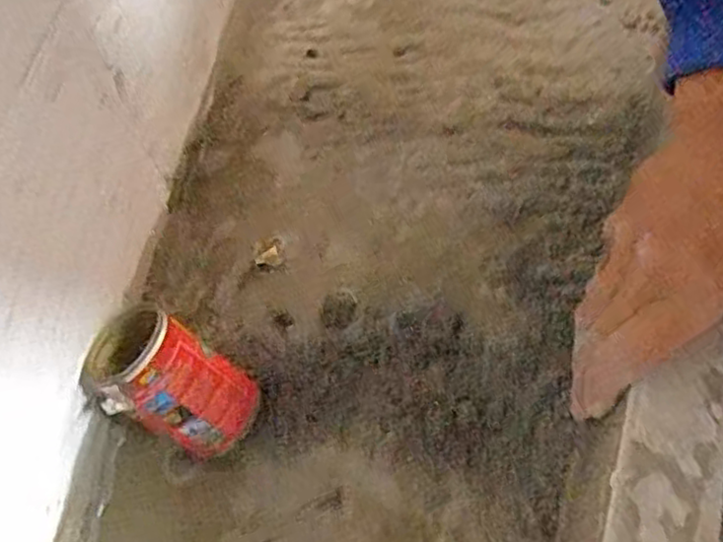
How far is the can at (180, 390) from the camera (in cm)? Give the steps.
Edge pixels: (92, 341), (254, 422)
True span ≈ 10.3 cm
Apparent span = √((254 − 92)² + (422 − 341)²) = 181 px
Focal length ≈ 710 px
Depth = focal length × true span ÷ apparent span = 710 × 10.3 ÷ 181 = 40.4 cm
